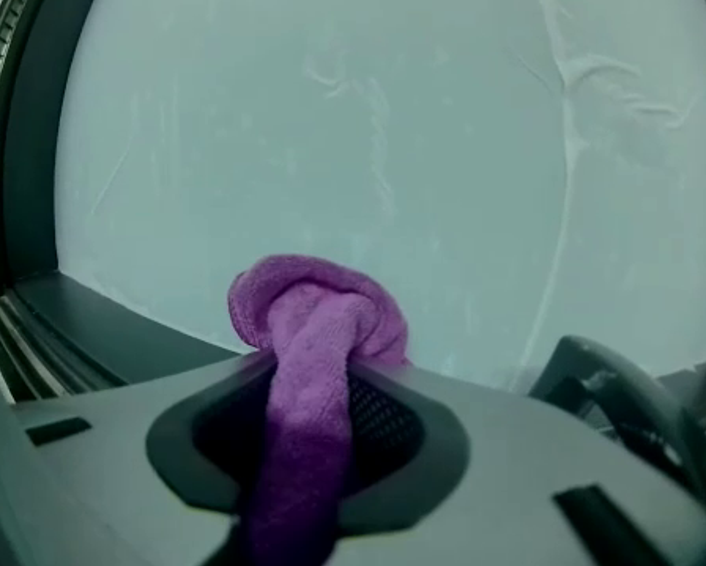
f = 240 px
Question: farther from camera: the surface at (388, 439) or the bunched purple cloth at (314, 320)?
Answer: the bunched purple cloth at (314, 320)

Question: If I drew a straight line from the bunched purple cloth at (314, 320) to the surface at (388, 439), how long would it be?
Answer: 0.055 metres

Question: In terms of depth, which comes first from the camera: the surface at (442, 89) or the surface at (95, 205)?
Answer: the surface at (442, 89)

Question: Out of the surface at (270, 218) and the surface at (117, 279), which one is the farther away?
Answer: the surface at (117, 279)

Question: The surface at (407, 245) is less than 0.05 metres from camera, true? (yes/no)
Answer: no

Question: Where along the depth axis is the surface at (413, 43), counting from the camera?
Answer: 0.079 metres

